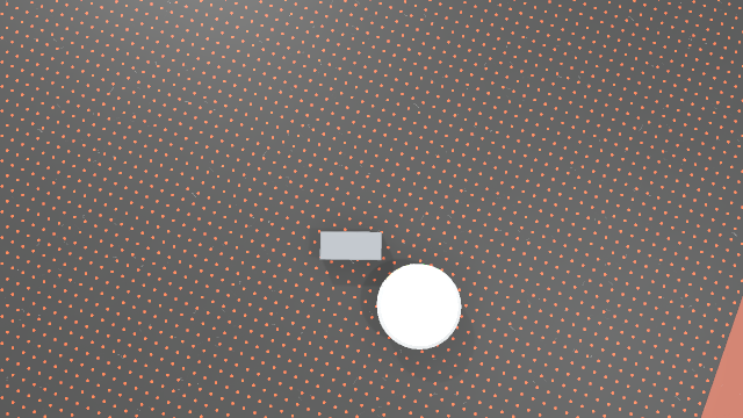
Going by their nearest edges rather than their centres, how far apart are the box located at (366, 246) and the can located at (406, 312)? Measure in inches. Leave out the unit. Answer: 0.7
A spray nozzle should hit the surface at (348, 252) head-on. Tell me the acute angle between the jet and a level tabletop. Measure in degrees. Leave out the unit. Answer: 90
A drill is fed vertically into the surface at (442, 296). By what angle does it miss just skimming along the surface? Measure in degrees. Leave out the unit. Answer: 90
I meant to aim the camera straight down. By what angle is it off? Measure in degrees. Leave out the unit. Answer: 6
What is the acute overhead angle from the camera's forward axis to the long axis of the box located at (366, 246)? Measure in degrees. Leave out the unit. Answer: 89
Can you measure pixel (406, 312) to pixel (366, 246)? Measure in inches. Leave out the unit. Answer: 3.1
